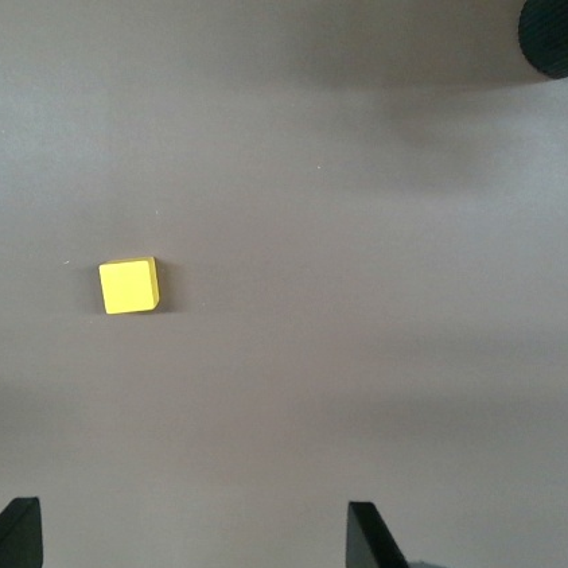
**Compute the lateral displacement of the block near [129, 281] from the center of the fingertips. In centimeters, please.**
left 8.7cm

**What forward distance along the gripper's axis separates the fingertips from the block near [129, 281]? In centimeters, please.**
35.8cm

**Camera frame question: should the TCP go up or down to point at the block near [129, 281]?**
up

